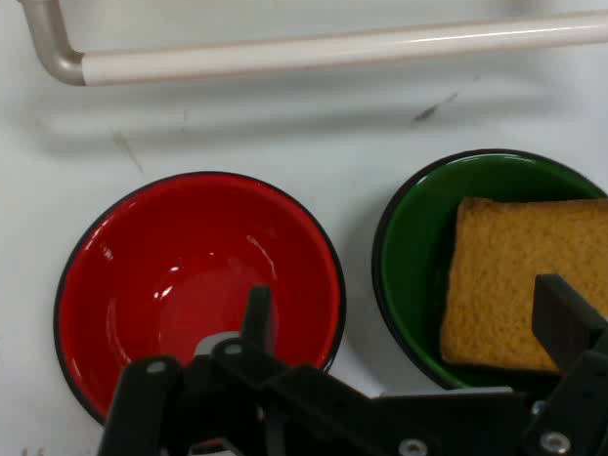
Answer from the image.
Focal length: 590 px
> I wonder if pixel (265,155) is further away from the camera than pixel (159,241).
yep
> what is the distance from camera to pixel (481,94) minus the distance to pixel (140,331)
Answer in mm. Just the number.
78
> the depth at pixel (473,111) in mm? Just the number.
408
> What's the depth to pixel (134,173) in mm? Just the number.
388
> depth from camera for pixel (182,349)
Answer in mm. Just the number.
339
